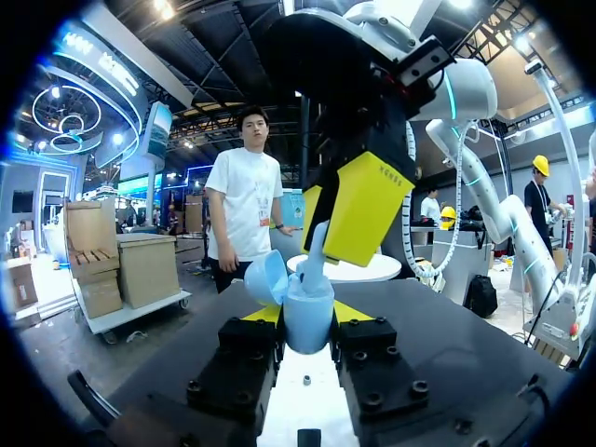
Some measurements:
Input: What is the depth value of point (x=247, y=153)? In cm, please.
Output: Estimated at 99 centimeters.
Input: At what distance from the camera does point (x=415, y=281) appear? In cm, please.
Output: Looks like 63 centimeters.
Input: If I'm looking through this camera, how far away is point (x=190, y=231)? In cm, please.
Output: It's 562 centimeters away.
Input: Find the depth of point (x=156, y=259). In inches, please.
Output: It's roughly 51 inches from the lens.
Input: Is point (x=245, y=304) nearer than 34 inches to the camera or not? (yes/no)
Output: Yes
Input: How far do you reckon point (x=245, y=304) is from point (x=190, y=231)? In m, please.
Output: Approximately 6.30 meters.
